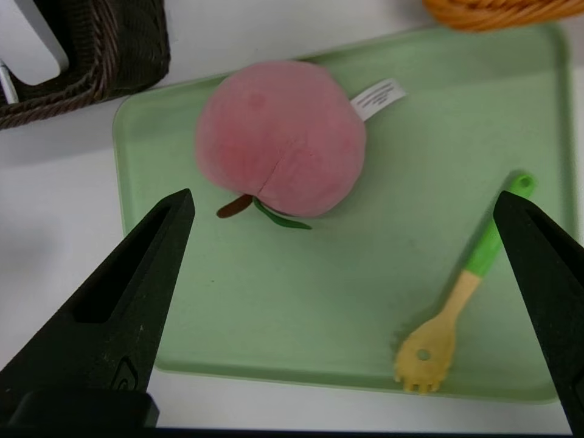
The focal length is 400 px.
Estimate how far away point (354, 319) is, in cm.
32.3
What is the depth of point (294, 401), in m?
0.35
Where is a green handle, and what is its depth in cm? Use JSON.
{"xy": [486, 250], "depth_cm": 27.3}
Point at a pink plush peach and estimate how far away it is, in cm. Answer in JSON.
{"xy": [280, 137], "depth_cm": 24.3}
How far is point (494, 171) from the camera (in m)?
0.28
